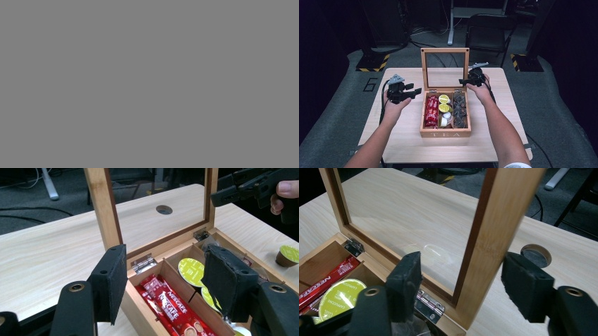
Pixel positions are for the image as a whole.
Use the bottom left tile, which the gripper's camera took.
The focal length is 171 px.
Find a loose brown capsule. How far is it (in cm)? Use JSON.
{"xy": [290, 257], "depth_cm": 37.4}
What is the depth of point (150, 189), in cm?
24.1
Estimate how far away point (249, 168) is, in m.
0.289
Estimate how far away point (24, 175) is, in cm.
138.9
